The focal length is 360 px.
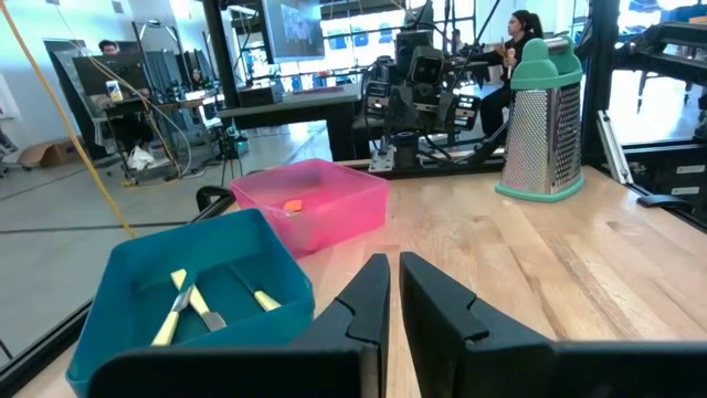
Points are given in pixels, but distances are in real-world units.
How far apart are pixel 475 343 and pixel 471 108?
22.64 inches

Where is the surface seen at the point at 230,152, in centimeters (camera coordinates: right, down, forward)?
(-158.8, -64.5, 450.3)

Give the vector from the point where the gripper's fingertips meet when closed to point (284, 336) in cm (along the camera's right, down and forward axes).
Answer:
(-7.1, 9.3, 19.1)

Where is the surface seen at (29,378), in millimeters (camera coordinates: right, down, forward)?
(-315, 169, 342)

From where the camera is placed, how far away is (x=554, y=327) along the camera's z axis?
0.315 m

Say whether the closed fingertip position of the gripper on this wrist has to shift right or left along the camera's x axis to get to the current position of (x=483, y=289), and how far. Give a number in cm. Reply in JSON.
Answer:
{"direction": "right", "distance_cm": 12.5}

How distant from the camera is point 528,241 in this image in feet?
1.513

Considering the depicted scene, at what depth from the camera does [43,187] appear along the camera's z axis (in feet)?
15.031

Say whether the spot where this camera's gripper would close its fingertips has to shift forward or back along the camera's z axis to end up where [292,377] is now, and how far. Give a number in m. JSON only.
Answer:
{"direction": "back", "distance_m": 0.074}

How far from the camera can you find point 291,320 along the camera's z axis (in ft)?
0.978

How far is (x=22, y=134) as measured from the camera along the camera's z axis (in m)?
5.264

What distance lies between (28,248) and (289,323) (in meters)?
3.585

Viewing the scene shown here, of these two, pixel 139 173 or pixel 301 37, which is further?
pixel 139 173

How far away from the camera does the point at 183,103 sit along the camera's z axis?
13.724 feet

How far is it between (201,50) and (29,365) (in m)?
5.478

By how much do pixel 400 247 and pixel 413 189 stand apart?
22.2 cm

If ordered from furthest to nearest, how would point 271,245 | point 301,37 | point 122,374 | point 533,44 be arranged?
1. point 301,37
2. point 533,44
3. point 271,245
4. point 122,374

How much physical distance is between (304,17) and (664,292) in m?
1.248

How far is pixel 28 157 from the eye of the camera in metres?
5.200

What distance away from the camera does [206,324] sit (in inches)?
14.52

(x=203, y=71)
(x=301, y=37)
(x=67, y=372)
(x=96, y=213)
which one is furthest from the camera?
(x=203, y=71)

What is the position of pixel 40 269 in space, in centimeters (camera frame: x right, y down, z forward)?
(-218.8, 45.6, 245.1)

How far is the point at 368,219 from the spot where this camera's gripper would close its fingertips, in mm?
431

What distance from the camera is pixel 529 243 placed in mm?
455

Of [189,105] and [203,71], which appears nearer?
[189,105]

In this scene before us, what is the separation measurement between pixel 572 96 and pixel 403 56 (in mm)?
270

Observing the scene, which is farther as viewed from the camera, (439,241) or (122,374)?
(439,241)
